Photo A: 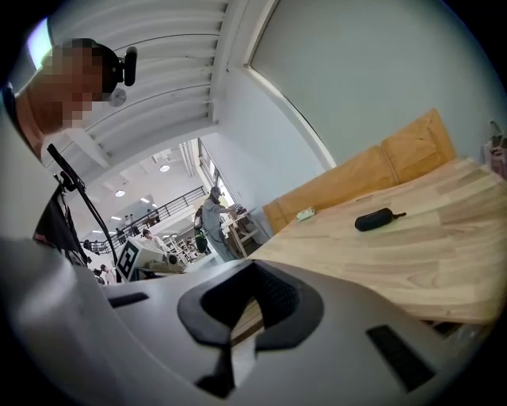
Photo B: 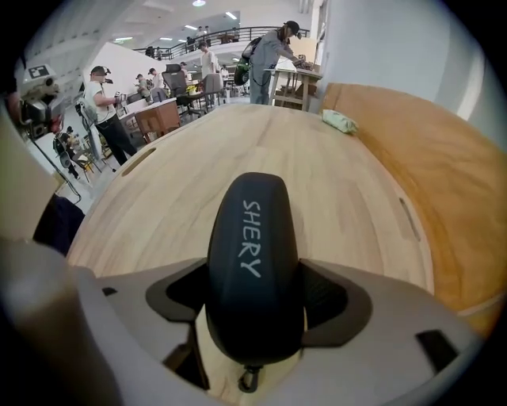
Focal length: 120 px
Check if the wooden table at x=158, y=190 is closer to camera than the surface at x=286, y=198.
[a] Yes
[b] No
[b] No
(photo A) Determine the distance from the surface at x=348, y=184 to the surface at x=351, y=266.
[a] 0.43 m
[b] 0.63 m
[b] 0.63 m
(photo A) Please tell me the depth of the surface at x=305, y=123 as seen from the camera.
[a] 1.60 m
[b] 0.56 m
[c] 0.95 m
[c] 0.95 m
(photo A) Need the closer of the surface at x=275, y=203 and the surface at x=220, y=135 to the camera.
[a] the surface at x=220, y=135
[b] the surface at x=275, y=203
[b] the surface at x=275, y=203
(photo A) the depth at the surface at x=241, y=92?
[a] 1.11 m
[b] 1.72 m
[a] 1.11 m
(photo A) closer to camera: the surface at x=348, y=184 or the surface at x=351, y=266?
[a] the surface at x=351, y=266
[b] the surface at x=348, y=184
[a] the surface at x=351, y=266
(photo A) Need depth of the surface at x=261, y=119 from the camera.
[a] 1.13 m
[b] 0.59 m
[a] 1.13 m
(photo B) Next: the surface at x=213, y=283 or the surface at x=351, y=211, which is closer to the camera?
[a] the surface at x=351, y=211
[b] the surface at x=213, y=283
[b] the surface at x=213, y=283
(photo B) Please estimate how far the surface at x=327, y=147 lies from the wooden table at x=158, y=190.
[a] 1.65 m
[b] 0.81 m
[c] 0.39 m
[c] 0.39 m
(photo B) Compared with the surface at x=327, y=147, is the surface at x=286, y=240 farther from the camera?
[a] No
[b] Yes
[a] No
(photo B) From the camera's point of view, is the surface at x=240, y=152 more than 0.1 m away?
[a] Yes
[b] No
[a] Yes
